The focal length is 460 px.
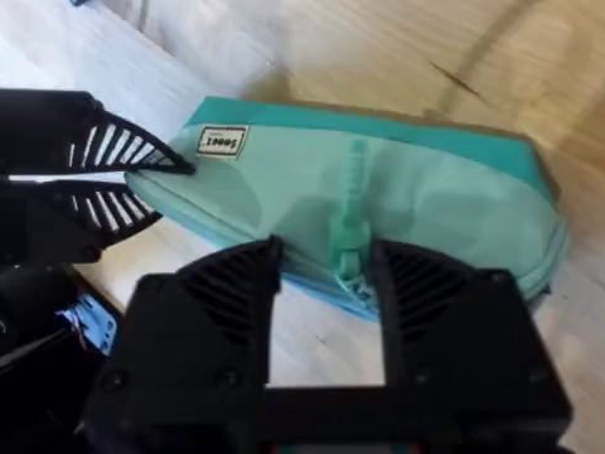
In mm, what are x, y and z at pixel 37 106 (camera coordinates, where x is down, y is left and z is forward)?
(-59, 129, 229)

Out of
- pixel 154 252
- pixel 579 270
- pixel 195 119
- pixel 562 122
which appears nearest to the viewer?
pixel 562 122

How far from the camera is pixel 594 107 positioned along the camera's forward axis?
0.21 metres

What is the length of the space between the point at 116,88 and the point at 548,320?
0.35 m

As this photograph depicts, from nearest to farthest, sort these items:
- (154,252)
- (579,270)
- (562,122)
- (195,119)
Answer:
1. (562,122)
2. (579,270)
3. (195,119)
4. (154,252)

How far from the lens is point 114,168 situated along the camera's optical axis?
0.824 ft

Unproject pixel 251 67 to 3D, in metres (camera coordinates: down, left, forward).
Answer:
(-0.103, 0.033, 0.298)

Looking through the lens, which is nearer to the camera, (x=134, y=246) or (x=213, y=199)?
(x=213, y=199)

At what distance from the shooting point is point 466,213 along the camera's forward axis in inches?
8.02

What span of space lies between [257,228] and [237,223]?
0.01 metres

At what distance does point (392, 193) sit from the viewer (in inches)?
8.46

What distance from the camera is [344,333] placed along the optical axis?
1.112 ft

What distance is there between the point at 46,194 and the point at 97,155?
1.33 inches

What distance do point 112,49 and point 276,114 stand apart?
0.17 m

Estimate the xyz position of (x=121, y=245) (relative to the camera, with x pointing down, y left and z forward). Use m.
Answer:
(0.018, 0.176, 0.458)

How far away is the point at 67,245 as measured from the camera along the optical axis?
0.786 feet

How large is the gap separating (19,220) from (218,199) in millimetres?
95

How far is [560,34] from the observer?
0.665 ft

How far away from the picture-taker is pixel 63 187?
240 millimetres

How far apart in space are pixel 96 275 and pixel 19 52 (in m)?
0.23

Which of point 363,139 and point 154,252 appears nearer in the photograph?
point 363,139

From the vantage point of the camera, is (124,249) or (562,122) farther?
(124,249)

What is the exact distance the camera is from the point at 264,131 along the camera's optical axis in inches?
10.19
